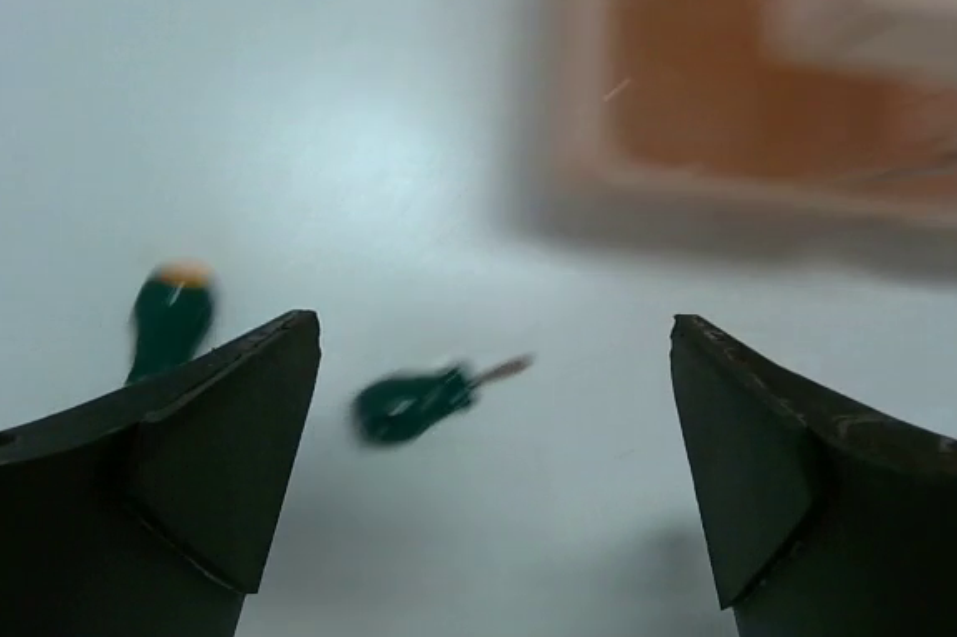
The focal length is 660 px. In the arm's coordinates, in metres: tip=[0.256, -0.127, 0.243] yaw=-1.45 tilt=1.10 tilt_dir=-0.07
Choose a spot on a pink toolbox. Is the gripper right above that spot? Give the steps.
Pink toolbox: at (744, 190)
Going straight down, the gripper lands at: (369, 351)
Gap right in the picture ≈ 0.233 m
Gap up in the picture ≈ 0.105 m
Picture right, in the arm's axes = (cos(yaw), sin(yaw)) = (cos(-1.45), sin(-1.45)) = (0.121, -0.993)
Picture up, in the arm's axes = (-sin(yaw), cos(yaw)) = (0.993, 0.121)
Move = gap right × picture right + gap up × picture up = 0.233 × (0.121, -0.993) + 0.105 × (0.993, 0.121) = (0.132, -0.219) m
Target = tip + move = (0.256, -0.127) + (0.132, -0.219) = (0.388, -0.346) m
Length of the move = √(0.132² + (-0.219)²) = 0.256 m
Lined up (within 0.02 m)? 0.256 ≥ 0.02, so no
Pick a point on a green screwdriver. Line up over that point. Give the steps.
Green screwdriver: at (420, 401)
Going straight down, the gripper lands at: (369, 351)
Gap right in the picture ≈ 0.026 m
Gap up in the picture ≈ -0.026 m
Picture right, in the arm's axes = (cos(yaw), sin(yaw)) = (cos(-1.45), sin(-1.45)) = (0.121, -0.993)
Picture up, in the arm's axes = (-sin(yaw), cos(yaw)) = (0.993, 0.121)
Move = gap right × picture right + gap up × picture up = 0.026 × (0.121, -0.993) + (-0.026) × (0.993, 0.121) = (-0.023, -0.029) m
Target = tip + move = (0.256, -0.127) + (-0.023, -0.029) = (0.233, -0.156) m
Length of the move = √((-0.023)² + (-0.029)²) = 0.037 m
Lined up to begin with (within 0.02 m)? 0.037 ≥ 0.02, so no
